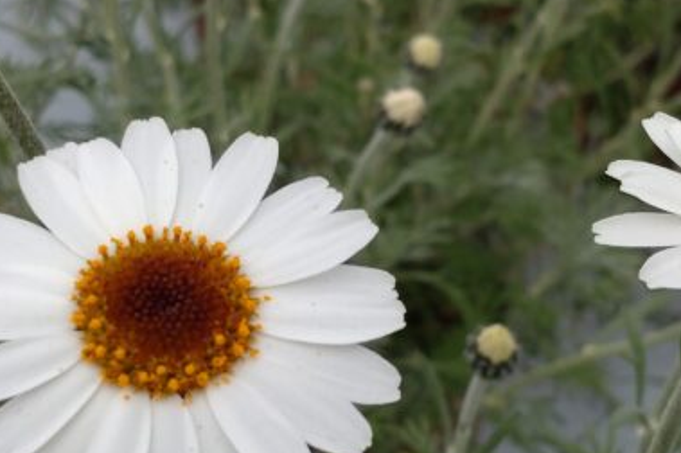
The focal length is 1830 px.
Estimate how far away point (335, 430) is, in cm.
19.2
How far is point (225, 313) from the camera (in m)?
0.202
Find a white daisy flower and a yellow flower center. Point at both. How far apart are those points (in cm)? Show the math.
White daisy flower: at (164, 335), depth ≈ 19.6 cm
Yellow flower center: at (164, 311), depth ≈ 19.9 cm
Offset across the image ≈ 0.2 cm
Depth offset = 19.9 - 19.6 = 0.3 cm
Distance = √(offset across the image² + depth offset²) = √(0.2² + 0.3²) = 0.4 cm
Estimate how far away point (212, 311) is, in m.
0.201
